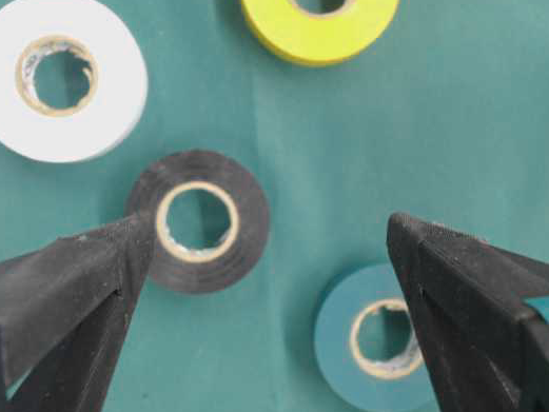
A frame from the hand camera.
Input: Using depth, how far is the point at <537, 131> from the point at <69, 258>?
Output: around 0.276 meters
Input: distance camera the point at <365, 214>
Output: around 0.329 meters
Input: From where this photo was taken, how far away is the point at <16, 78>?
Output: around 0.294 meters
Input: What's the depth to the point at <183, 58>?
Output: around 0.318 meters
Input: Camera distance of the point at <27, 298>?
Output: around 0.101 meters
